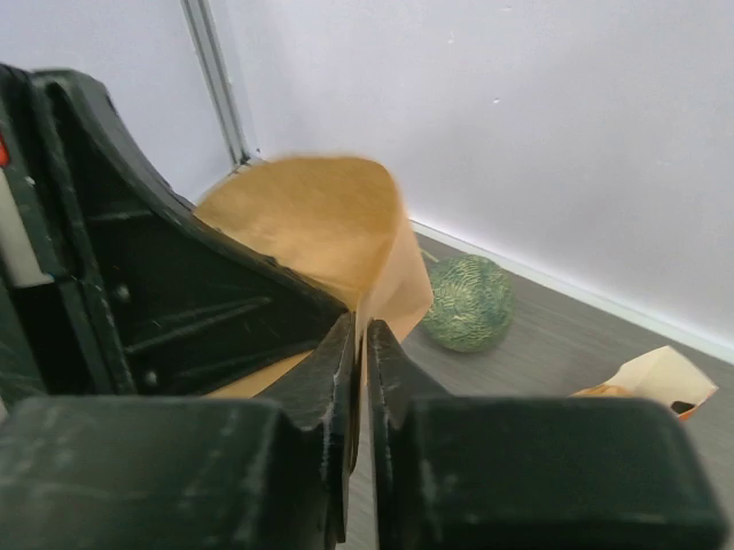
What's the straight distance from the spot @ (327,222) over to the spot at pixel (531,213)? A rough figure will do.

~52 cm

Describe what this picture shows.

Dark gripper jaws hold a curved tan sheet-like item above a grey surface, with a rounded green object and a small open cream-colored packet or box nearby, in front of pale walls.

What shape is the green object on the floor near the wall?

It is roughly round, like a ball or melon.

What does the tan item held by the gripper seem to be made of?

Paper or thin card

